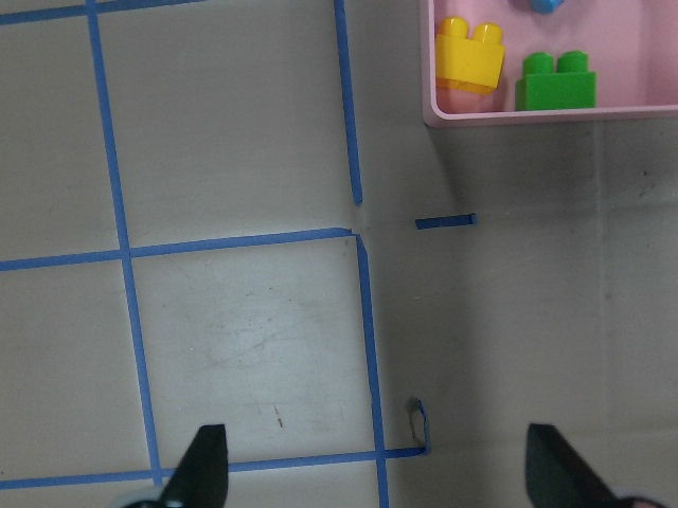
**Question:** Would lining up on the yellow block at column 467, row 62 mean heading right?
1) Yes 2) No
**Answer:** 1

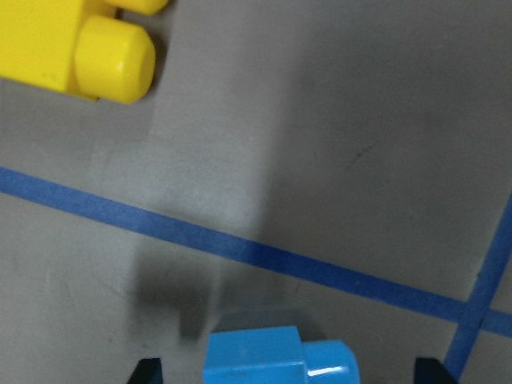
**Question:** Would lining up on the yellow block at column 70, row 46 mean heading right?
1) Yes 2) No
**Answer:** 2

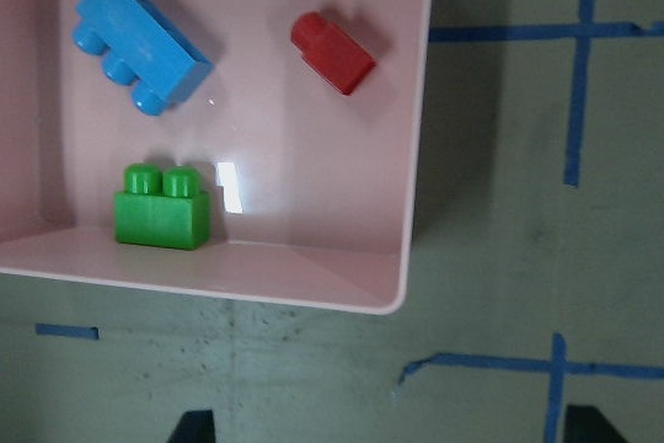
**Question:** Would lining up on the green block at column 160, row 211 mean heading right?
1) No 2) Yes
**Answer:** 1

